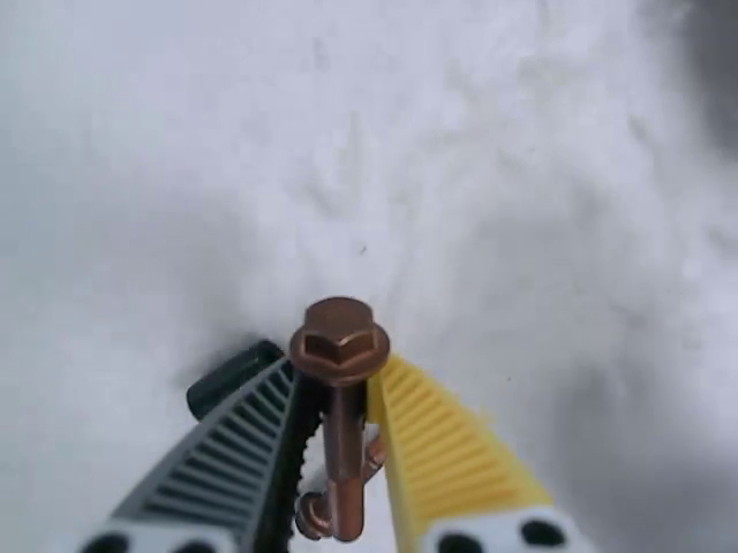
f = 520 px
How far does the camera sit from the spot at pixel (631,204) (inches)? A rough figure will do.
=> about 7 inches
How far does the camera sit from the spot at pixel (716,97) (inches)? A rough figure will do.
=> about 6 inches
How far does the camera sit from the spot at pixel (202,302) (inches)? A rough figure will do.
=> about 7 inches
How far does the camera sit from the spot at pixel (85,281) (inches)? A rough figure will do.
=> about 7 inches
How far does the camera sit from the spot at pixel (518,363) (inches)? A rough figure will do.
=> about 8 inches
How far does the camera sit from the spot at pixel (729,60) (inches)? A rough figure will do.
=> about 6 inches
